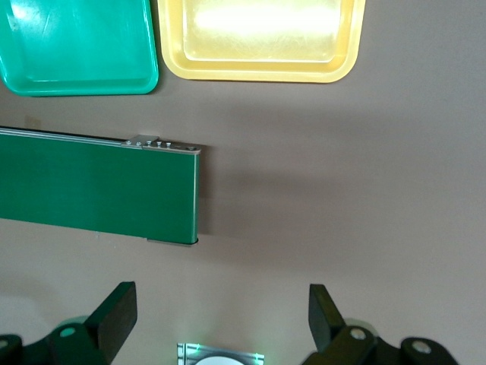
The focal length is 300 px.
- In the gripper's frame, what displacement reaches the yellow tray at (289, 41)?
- 0.076 m to the right, 0.228 m up, 0.270 m forward
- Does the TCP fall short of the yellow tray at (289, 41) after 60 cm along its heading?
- no
